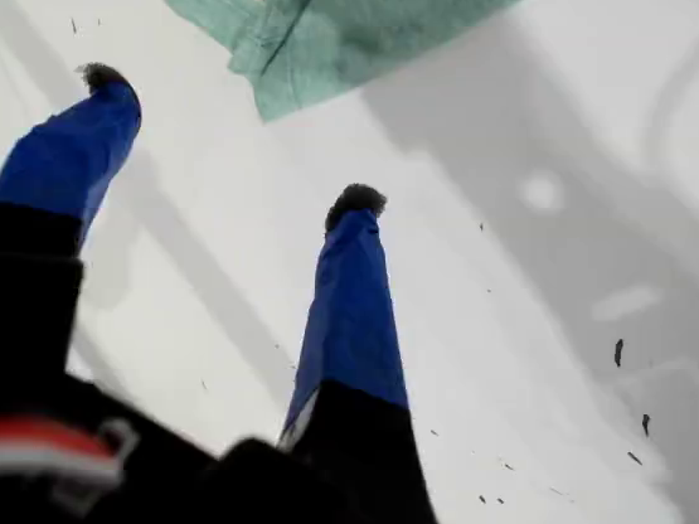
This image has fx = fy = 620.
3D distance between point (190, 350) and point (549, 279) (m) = 0.23
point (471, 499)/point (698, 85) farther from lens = point (471, 499)
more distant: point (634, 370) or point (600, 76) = point (634, 370)
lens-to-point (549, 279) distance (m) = 0.21
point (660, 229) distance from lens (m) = 0.19
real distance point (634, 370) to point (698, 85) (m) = 0.10
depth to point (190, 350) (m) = 0.37
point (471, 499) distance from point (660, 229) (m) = 0.16
